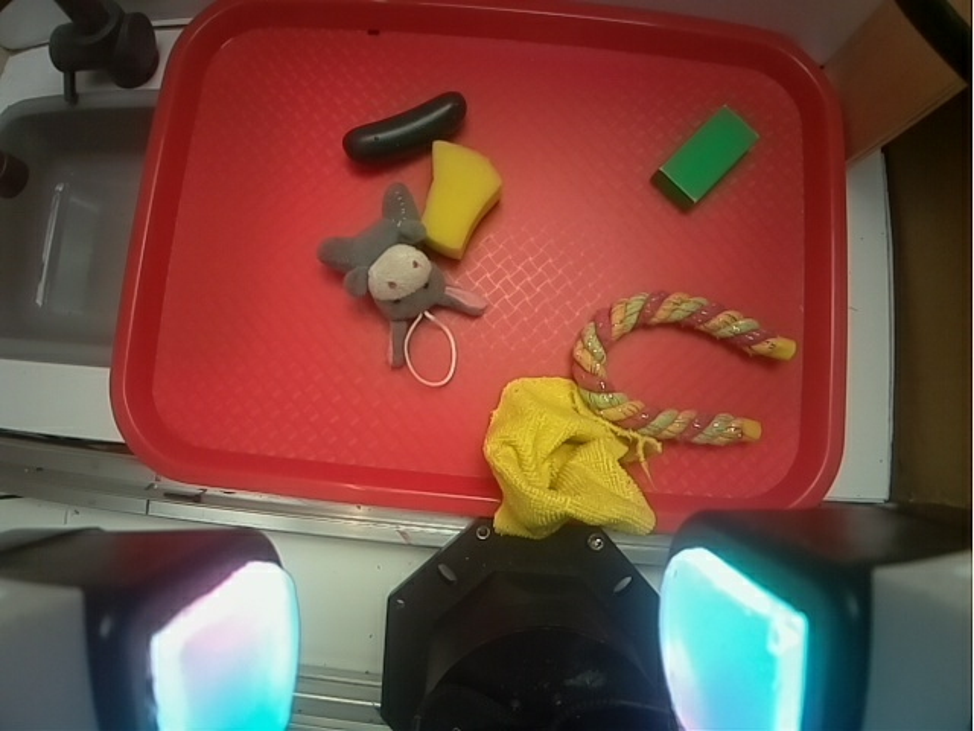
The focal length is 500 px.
1. Do you know how wide the green block is (centimetres)? No need to be exact. Don't use digits.
three centimetres
2. How far is the green block from me, looking through this camera (centimetres)? No need to be exact. Don't use digits.
twenty-eight centimetres
